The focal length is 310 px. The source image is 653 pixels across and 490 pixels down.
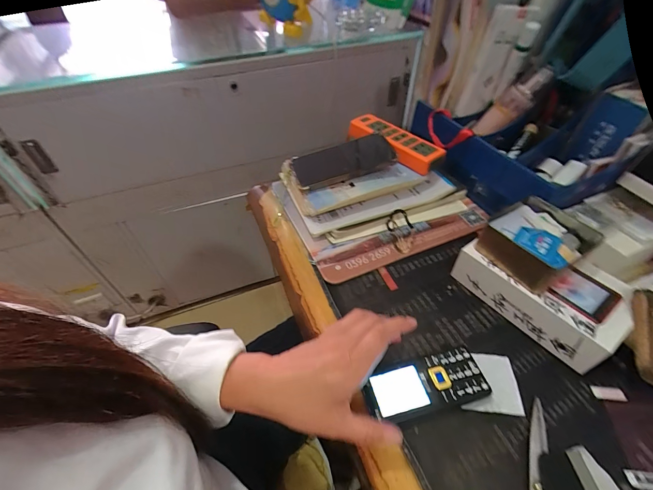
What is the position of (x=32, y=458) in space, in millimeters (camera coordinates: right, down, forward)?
(-157, 113, 165)

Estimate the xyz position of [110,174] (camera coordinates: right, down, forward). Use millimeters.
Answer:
(-561, -183, 806)

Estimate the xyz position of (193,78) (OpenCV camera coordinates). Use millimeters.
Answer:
(-291, -364, 678)

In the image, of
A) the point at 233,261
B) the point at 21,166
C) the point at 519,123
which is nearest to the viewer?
the point at 519,123

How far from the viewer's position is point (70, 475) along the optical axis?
0.173m

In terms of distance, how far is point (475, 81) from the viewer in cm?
51.3

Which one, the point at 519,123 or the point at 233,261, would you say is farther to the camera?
the point at 233,261

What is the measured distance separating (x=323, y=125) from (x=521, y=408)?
868 millimetres

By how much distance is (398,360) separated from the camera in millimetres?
342

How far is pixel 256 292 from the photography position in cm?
134.3

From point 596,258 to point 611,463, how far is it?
24.0 centimetres

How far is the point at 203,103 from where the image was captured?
0.780m

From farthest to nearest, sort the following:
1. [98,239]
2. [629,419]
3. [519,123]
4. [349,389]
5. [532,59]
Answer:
[98,239]
[519,123]
[532,59]
[629,419]
[349,389]

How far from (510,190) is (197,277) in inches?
41.36

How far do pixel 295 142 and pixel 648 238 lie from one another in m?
0.898

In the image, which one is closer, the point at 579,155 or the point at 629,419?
the point at 629,419

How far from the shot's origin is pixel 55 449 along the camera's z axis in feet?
0.575

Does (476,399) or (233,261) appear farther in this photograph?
(233,261)

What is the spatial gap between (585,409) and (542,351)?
63mm

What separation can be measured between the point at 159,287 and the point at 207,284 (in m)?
0.165

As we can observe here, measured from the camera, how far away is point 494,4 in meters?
0.447

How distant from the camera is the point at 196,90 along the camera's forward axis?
2.360ft

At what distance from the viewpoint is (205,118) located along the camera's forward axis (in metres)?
0.845
